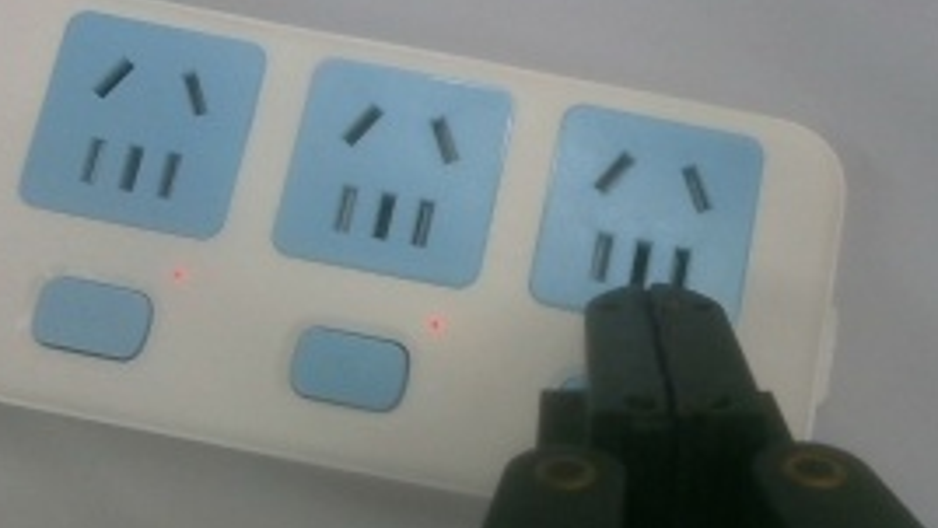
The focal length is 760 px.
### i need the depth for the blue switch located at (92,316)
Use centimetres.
12.0cm

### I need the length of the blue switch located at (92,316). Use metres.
0.018m

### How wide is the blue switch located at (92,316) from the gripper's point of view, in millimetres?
11mm

